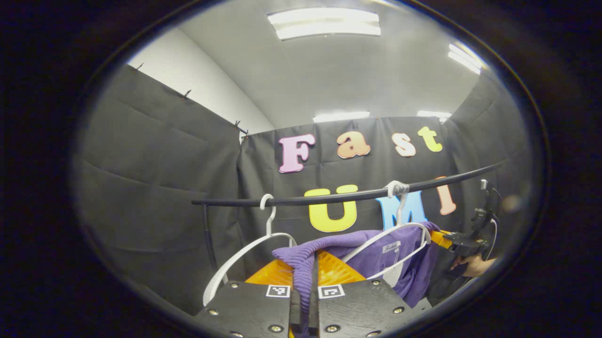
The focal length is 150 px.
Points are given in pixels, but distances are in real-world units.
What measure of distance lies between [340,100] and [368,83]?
63.9 cm

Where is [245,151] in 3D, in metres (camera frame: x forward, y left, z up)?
(1.247, 0.487, 0.191)

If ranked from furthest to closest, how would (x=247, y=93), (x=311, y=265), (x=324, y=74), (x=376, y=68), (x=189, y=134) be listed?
(x=247, y=93) > (x=324, y=74) > (x=376, y=68) > (x=189, y=134) > (x=311, y=265)

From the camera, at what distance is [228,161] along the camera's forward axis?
1108 mm

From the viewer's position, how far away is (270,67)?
5.335ft

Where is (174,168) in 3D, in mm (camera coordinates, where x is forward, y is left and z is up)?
(652, 737, 12)

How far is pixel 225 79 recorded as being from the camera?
1561mm

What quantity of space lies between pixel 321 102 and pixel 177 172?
2447 mm

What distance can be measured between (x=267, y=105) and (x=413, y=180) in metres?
2.634

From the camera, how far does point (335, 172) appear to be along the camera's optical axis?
3.260 ft

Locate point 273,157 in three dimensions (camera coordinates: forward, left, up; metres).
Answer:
(1.156, 0.213, 0.111)

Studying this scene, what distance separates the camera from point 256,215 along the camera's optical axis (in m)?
0.969

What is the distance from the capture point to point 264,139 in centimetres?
125.2

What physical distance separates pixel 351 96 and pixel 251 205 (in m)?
2.527

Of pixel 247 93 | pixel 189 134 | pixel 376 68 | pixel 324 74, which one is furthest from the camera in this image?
pixel 247 93

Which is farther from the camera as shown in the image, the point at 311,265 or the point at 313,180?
the point at 313,180

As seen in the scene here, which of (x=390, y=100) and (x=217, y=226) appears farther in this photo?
(x=390, y=100)

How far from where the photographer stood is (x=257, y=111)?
2338 mm

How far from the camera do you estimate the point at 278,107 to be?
8.453 feet

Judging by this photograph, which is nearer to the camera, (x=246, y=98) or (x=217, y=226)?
(x=217, y=226)

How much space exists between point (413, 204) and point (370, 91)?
82.10 inches

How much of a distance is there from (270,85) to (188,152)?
1.891 m

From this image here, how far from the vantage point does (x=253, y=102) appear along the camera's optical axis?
7.908 ft
